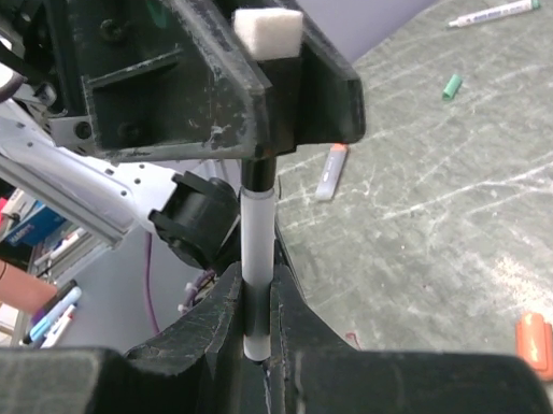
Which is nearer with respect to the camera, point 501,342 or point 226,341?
point 226,341

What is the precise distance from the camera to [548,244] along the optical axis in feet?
1.142

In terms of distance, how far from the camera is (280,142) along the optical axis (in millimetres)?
85

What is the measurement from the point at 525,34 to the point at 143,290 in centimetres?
61.2

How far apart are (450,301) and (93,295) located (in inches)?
23.15

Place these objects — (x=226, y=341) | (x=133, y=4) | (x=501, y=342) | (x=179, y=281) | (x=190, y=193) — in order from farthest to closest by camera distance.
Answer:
(x=179, y=281), (x=190, y=193), (x=501, y=342), (x=133, y=4), (x=226, y=341)

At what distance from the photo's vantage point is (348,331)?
16.01 inches

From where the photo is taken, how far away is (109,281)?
2.336ft

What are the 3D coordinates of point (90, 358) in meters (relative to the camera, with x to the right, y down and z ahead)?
(-0.015, 0.012, 0.034)

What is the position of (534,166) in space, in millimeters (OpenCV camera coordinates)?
(242, -38, 396)

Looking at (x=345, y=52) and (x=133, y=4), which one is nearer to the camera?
(x=133, y=4)

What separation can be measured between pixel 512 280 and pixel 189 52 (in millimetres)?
342

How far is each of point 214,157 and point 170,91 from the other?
2.9 cm

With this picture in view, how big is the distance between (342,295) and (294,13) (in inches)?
14.98

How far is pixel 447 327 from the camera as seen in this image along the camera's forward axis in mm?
355

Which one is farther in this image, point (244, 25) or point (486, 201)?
point (486, 201)

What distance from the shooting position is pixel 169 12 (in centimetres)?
10.5

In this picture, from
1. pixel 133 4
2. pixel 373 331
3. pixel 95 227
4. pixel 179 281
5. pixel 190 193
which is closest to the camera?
pixel 133 4

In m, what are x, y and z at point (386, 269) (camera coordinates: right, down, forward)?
(0.111, 0.063, 0.423)

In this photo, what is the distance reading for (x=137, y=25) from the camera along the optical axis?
123 millimetres

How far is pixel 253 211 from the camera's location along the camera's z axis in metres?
0.113

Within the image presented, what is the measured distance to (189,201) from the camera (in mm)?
431

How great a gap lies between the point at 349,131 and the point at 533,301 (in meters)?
0.323
